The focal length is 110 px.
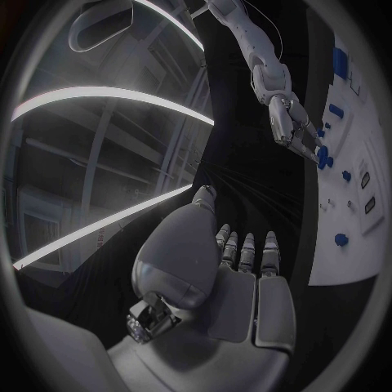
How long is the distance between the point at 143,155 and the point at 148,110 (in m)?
0.829

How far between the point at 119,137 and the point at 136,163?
67.3 cm

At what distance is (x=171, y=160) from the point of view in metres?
2.484

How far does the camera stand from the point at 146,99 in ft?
4.238

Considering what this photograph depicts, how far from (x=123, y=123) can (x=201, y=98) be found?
228.7cm

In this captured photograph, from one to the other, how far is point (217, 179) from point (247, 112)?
820mm

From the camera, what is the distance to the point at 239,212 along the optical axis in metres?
1.043

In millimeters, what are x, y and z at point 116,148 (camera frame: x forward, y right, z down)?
(1807, -1645, -782)

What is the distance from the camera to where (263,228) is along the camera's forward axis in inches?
34.97

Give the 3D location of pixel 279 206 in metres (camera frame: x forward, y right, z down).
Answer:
(0.960, 0.856, 0.075)

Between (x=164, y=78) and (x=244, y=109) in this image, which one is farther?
(x=164, y=78)

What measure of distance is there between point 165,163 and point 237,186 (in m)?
1.796

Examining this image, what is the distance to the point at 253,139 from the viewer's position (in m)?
1.241

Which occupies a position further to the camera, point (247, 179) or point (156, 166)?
point (156, 166)

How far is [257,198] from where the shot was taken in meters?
1.074

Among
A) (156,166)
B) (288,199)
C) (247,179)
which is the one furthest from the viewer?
(156,166)

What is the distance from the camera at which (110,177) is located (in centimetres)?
193.3

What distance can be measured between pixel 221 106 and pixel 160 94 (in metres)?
1.566

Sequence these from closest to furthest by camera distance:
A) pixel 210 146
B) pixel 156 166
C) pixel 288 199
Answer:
pixel 288 199 < pixel 210 146 < pixel 156 166

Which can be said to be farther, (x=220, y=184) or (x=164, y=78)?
(x=164, y=78)

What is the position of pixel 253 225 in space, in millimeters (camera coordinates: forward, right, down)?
(931, 519, 212)

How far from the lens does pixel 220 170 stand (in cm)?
147.8

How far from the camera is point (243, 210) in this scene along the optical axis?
3.428ft
